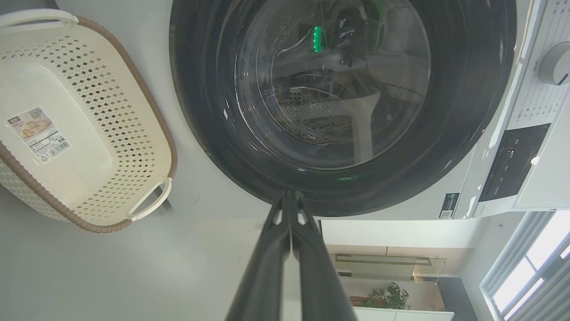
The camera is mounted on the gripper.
### How far does pixel (251,185) lie from the point of view of this shot (cm)?
about 43.0 centimetres

### How far back from the lens is pixel (250,182) (cm)?
about 43.0 centimetres

### Could you estimate how far pixel (71,229) is from the camera (cm)?
about 42.9 centimetres

